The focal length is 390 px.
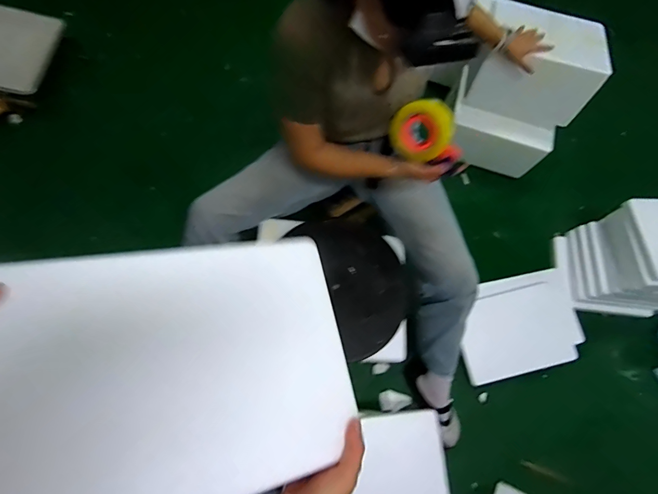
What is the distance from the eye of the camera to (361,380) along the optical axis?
1229 millimetres

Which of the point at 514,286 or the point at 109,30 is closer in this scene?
the point at 514,286

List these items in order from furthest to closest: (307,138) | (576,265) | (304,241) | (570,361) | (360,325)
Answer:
(576,265), (570,361), (360,325), (307,138), (304,241)

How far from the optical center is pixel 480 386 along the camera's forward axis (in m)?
1.269

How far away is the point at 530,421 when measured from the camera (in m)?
1.204

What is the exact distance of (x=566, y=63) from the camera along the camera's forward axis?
1.109 metres

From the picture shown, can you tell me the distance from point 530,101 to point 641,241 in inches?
21.37

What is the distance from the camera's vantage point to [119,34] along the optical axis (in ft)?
5.285

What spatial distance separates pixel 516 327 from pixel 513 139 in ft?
2.132

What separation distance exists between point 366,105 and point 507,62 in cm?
63.1

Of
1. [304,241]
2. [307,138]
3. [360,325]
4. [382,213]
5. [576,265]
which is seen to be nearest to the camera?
[304,241]

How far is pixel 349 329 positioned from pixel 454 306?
11.23 inches

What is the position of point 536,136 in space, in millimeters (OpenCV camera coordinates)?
(707, -377, 1335)

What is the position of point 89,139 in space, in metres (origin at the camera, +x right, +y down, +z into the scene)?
(-0.959, -0.431, 1.564)

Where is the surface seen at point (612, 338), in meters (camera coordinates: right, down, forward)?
(0.971, 0.314, 1.340)

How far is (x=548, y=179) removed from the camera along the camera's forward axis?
152.1 cm

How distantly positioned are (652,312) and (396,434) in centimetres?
103.8

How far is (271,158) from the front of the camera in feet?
3.385

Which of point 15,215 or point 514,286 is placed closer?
point 514,286

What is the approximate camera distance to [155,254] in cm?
41.2

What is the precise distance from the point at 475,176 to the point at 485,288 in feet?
1.453

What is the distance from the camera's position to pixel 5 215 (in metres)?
1.470

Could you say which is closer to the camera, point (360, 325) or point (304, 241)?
point (304, 241)
